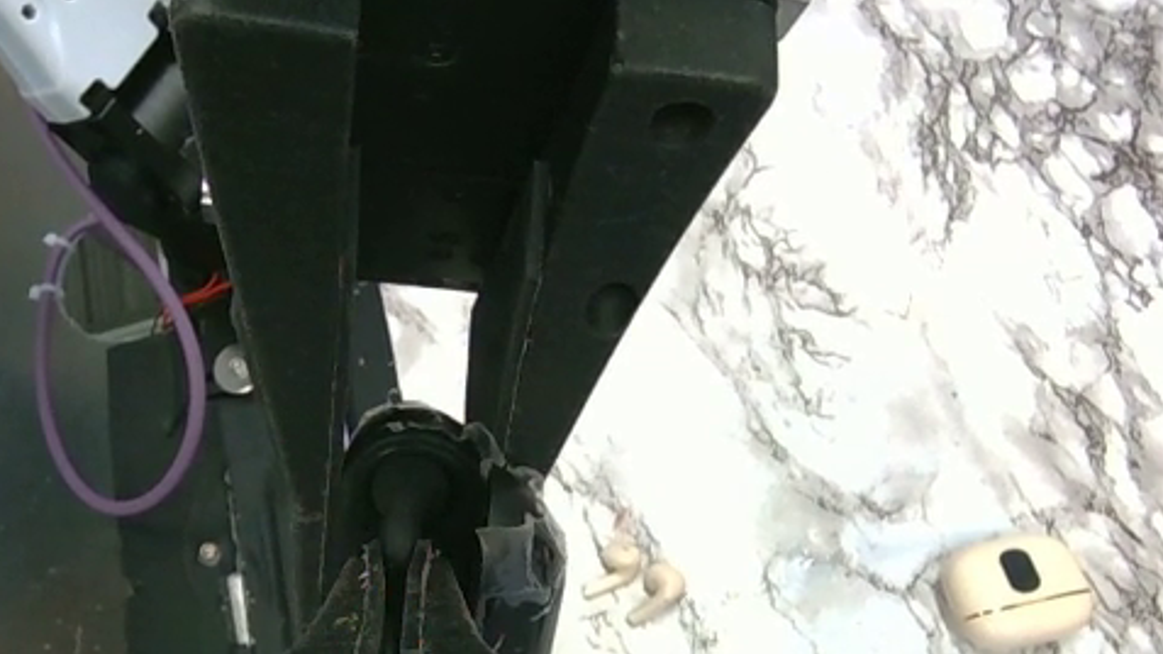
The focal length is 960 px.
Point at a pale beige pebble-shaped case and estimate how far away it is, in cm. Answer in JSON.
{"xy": [1013, 591], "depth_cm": 38.9}
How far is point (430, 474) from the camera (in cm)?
15.5
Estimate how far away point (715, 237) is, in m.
0.498
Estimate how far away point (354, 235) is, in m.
0.137
